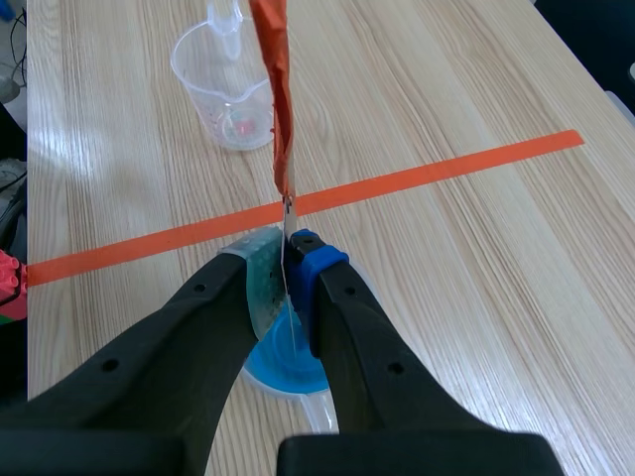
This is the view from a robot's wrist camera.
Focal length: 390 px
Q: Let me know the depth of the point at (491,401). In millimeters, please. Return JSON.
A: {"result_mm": 288}
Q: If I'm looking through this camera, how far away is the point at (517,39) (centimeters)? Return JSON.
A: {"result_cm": 44.7}
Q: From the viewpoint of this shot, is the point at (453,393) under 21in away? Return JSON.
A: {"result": true}
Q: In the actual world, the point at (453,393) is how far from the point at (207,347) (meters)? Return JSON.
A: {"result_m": 0.260}
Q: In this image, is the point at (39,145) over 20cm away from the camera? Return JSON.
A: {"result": true}
